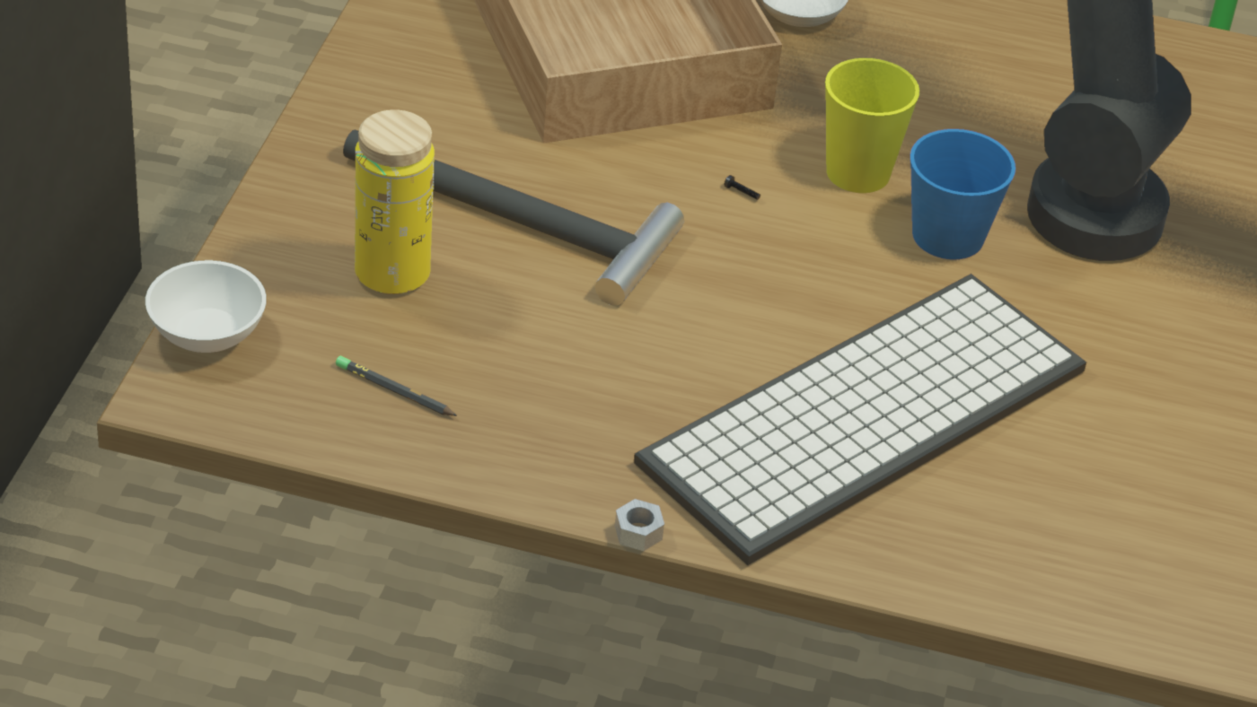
(1) Estimate the real-world distance between the keyboard near x=857, y=417 and the bolt near x=740, y=187. Use feet. Answer in a sentence.
Solution: In the real scene, the keyboard near x=857, y=417 and the bolt near x=740, y=187 are separated by 1.0 feet, point to point.
(2) how far away is the cup near x=866, y=121 from the camera in this shot
Use feet. Answer in a sentence.
Solution: Relative to the camera, the cup near x=866, y=121 sits at a depth of 7.5 feet.
(3) The keyboard near x=857, y=417 and the point at x=672, y=37: which is further from the camera? Answer in a sentence.
Solution: Between the keyboard near x=857, y=417 and the point at x=672, y=37, the greater distance from the camera belongs to the point at x=672, y=37.
(4) Estimate how far from the lens the hammer near x=564, y=224 is. Use feet. Answer in a sentence.
Solution: The hammer near x=564, y=224 lies at roughly 7.4 feet from the camera.
